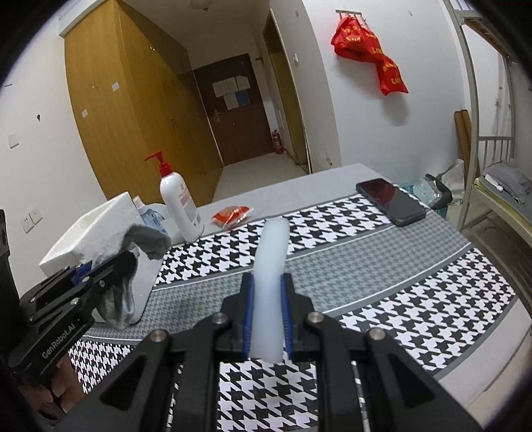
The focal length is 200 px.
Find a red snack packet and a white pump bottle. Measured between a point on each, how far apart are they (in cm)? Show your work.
Red snack packet: at (233, 213), depth: about 41.0 cm
White pump bottle: at (181, 206), depth: about 37.0 cm
Gap across the image: about 9.7 cm
Depth gap = 41.0 - 37.0 = 4.0 cm
Total distance = sqrt(gap across the image^2 + depth gap^2) = sqrt(9.7^2 + 4.0^2) = 10.5 cm
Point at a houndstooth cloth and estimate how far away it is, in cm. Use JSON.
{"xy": [399, 266], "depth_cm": 22.9}
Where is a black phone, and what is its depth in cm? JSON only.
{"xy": [391, 199], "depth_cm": 33.3}
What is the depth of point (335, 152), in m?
1.317
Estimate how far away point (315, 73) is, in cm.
107.8
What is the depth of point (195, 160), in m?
2.218
